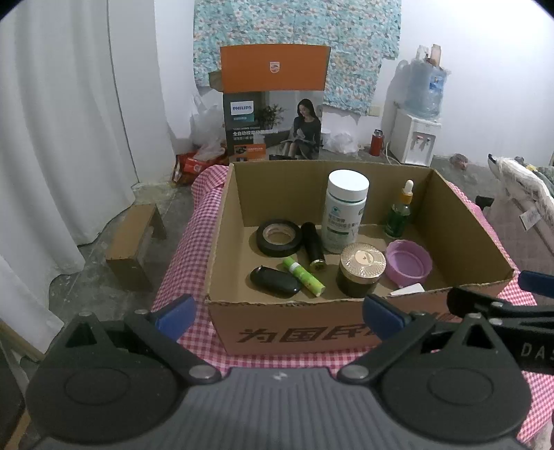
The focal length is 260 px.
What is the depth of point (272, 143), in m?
1.141
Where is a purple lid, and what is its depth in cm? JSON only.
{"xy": [409, 262], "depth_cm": 34.0}
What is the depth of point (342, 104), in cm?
159.4
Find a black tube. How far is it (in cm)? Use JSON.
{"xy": [312, 245], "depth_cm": 34.6}
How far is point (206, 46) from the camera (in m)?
1.327
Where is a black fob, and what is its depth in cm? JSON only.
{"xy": [275, 280], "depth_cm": 31.1}
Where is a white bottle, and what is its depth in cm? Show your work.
Location: (345, 210)
Edge pixels: (323, 209), (362, 214)
Size in the image = √((362 − 323)² + (214 − 209)²) = 39 px
True size ≈ 5.1 cm
Depth = focal length × true size / size in the image = 260 × 5.1 / 39 = 34.0 cm
